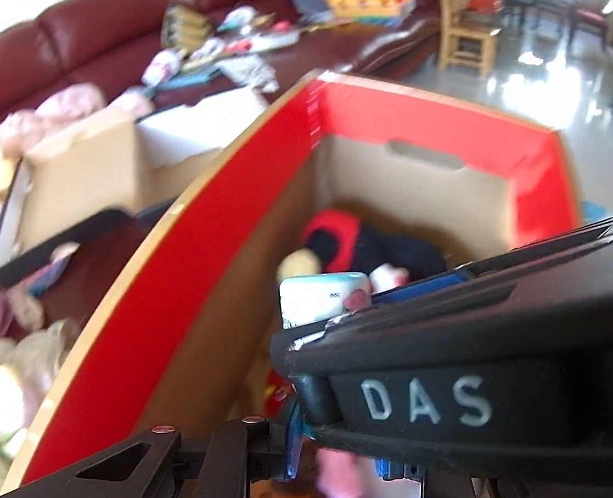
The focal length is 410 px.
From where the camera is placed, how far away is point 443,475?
69mm

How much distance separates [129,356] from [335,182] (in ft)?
0.775

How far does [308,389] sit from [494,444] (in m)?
0.039

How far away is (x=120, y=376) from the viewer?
0.583ft

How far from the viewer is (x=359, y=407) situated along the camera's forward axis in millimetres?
68

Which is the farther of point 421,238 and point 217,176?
point 421,238

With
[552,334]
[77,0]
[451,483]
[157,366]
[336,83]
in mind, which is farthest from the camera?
[77,0]

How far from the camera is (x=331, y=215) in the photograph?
0.327m

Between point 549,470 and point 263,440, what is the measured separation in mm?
74

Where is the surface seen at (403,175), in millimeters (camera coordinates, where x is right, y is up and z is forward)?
(78, 62, 326)

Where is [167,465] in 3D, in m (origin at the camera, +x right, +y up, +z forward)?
(-0.032, -0.047, 0.077)

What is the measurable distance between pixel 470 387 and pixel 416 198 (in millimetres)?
300

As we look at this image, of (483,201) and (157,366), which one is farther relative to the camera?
(483,201)

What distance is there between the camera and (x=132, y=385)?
187 millimetres

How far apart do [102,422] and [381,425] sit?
6.23 inches

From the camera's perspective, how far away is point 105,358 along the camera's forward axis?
0.549 ft

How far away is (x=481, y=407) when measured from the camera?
4.9 centimetres

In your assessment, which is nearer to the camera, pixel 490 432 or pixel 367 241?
pixel 490 432

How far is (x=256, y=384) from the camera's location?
0.315 meters

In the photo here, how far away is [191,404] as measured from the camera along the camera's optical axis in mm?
245

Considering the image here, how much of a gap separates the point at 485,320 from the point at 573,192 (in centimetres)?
21.1

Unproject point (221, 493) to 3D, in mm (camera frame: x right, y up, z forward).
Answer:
(-17, -45, 65)

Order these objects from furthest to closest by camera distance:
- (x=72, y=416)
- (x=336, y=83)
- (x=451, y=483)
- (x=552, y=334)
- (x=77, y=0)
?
(x=77, y=0) > (x=336, y=83) > (x=72, y=416) > (x=451, y=483) > (x=552, y=334)
